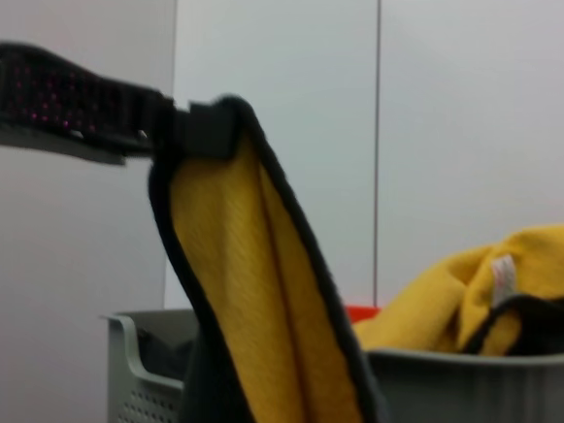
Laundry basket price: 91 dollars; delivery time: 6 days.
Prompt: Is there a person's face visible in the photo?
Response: No, there is not.

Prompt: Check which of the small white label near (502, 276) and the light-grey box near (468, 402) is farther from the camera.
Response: small white label

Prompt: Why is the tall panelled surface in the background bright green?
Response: It is not green; it is whitish.

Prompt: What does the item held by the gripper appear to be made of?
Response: It appears to be made of soft fabric.

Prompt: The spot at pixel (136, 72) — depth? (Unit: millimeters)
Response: 849

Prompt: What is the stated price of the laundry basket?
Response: The stated price of the laundry basket is 91 dollars.

